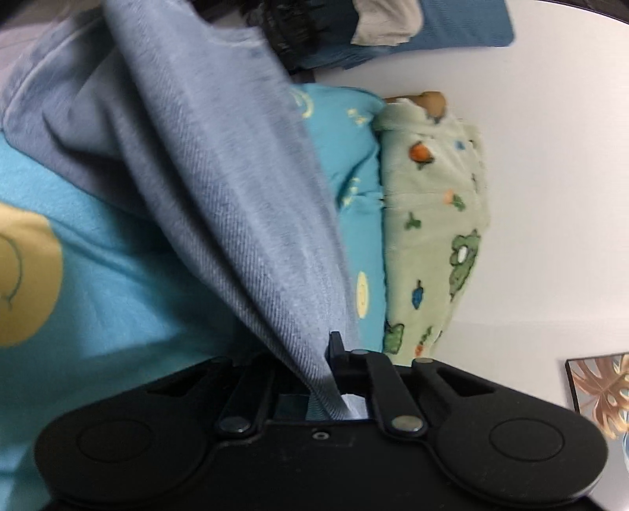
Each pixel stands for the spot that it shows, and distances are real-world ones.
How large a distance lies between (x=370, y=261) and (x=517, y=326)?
3.859 ft

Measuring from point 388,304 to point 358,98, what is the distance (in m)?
0.413

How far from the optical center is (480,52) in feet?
2.353

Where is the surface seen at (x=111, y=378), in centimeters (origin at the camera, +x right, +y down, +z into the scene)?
(-9.6, 5.0, 10.1)

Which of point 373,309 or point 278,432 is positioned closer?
point 278,432

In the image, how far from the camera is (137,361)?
11.5 cm

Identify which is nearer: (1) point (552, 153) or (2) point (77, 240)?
(2) point (77, 240)

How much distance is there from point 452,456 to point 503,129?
1170 mm

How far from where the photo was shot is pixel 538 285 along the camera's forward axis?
1.092m

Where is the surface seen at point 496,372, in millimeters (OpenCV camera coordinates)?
(740, 437, 1028)

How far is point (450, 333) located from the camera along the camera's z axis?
130.7 centimetres

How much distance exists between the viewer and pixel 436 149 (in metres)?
0.539

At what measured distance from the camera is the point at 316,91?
1.194 feet

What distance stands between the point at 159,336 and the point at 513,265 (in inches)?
53.05

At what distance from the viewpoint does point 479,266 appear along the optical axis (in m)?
1.167

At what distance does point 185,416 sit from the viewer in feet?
0.188

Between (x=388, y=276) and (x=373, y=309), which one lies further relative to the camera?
(x=388, y=276)
